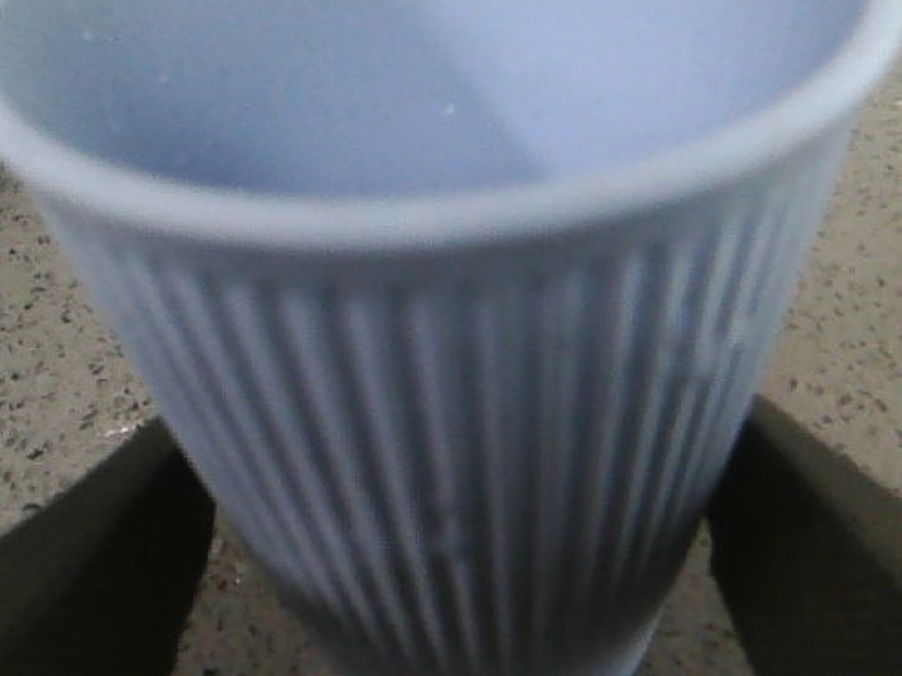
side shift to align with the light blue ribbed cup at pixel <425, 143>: 7 mm left.
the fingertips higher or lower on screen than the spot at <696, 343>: Lower.
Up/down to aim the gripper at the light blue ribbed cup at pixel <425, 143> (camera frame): Up.
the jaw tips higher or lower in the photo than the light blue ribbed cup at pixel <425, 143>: Lower.
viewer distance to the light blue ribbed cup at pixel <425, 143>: 127 mm.
